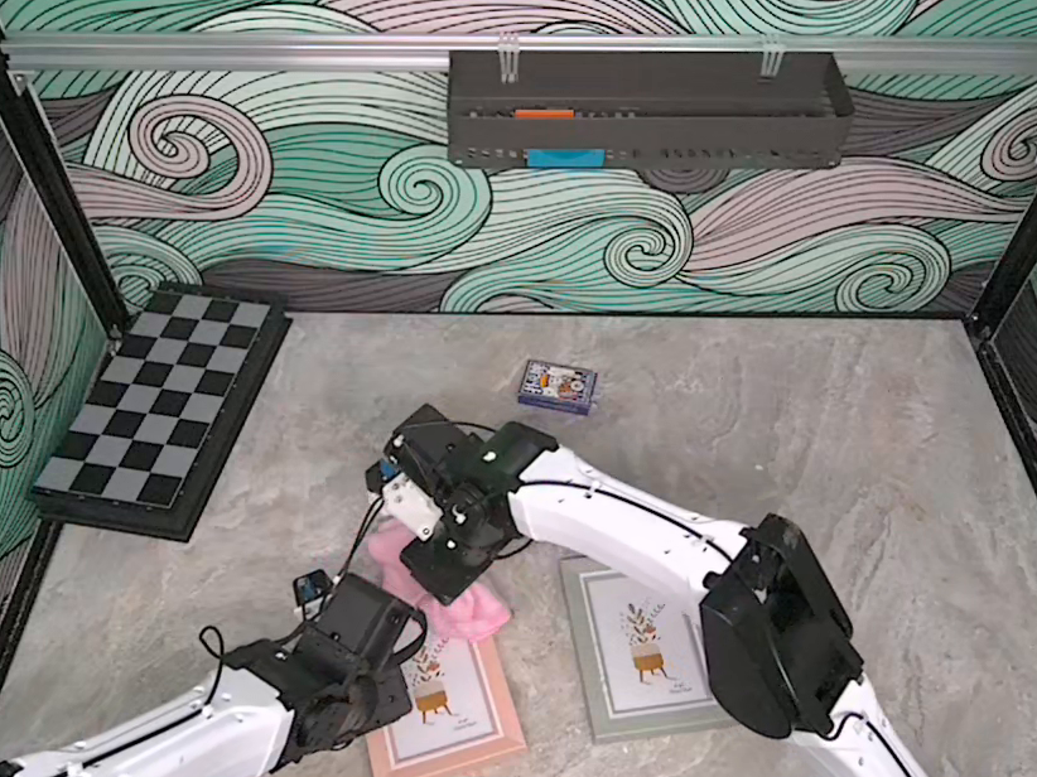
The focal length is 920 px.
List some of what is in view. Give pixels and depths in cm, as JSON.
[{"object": "black and grey chessboard", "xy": [144, 453], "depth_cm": 104.6}, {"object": "blue card box", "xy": [545, 386], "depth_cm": 113.9}]
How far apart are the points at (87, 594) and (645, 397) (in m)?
0.68
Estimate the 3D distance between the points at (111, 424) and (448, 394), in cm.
40.0
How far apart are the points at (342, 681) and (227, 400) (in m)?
0.51
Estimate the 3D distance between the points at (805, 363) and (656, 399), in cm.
21.0
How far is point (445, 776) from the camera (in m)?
0.85
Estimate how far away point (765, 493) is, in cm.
105.8
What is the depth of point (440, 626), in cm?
93.0
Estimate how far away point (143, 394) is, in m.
1.11
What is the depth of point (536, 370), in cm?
115.7
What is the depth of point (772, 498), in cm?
104.9
